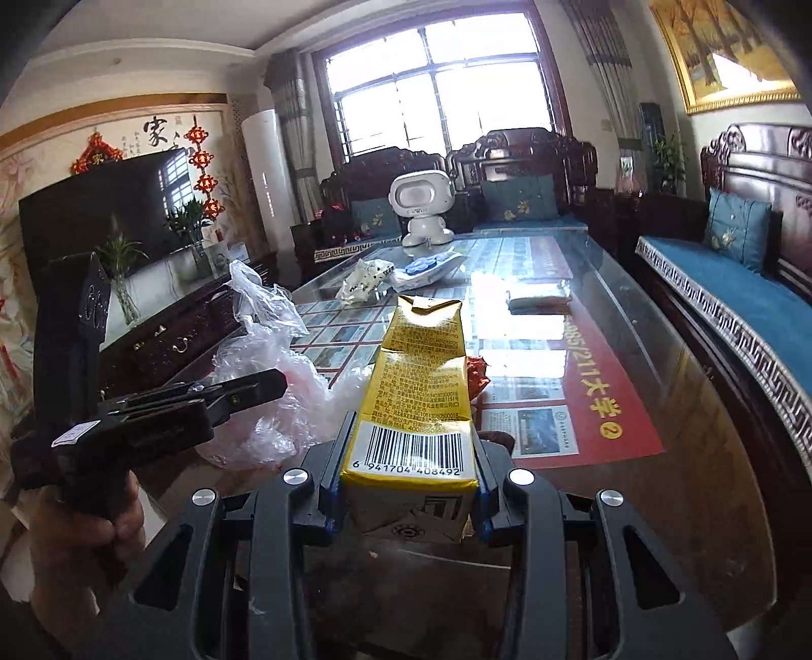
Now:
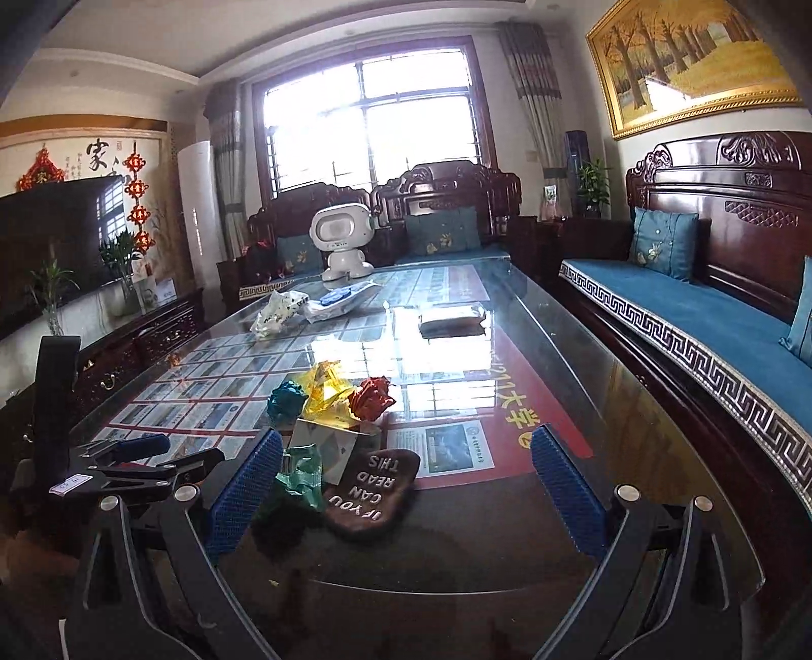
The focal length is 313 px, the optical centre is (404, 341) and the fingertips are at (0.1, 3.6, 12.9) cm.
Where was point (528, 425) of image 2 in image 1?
[609, 414]
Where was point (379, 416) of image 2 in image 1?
[476, 395]
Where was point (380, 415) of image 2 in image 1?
[477, 394]
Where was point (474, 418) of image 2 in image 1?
[562, 403]
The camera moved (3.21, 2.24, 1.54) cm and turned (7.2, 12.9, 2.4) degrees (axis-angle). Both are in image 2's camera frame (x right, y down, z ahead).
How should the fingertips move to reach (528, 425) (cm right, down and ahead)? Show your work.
Match in image 1: (609, 414)
Lens distortion: too large to triangulate
Estimated depth ~ 28.8 cm
Right of the camera ~ 12.4 cm
Down from the camera ~ 8.4 cm
Offset = (right, down, depth) - fingertips = (12.4, 8.4, 28.8) - (0.1, 3.6, 12.9) = (12.3, 4.8, 15.9) cm
If I closed now, would that point be between the fingertips? no
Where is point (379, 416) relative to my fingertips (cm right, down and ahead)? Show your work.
Match in image 1: (476, 395)
Lens distortion: too large to triangulate
Estimated depth ~ 30.9 cm
Right of the camera = (x - centre x) * depth / focal length = (379 - 404) * 30.9 / 313 = -2.5 cm
Down from the camera = (y - centre y) * depth / focal length = (416 - 341) * 30.9 / 313 = 7.4 cm
Offset = (right, down, depth) - fingertips = (-2.5, 7.4, 30.9) - (0.1, 3.6, 12.9) = (-2.6, 3.8, 18.0) cm
If I closed now, would that point be between the fingertips? no
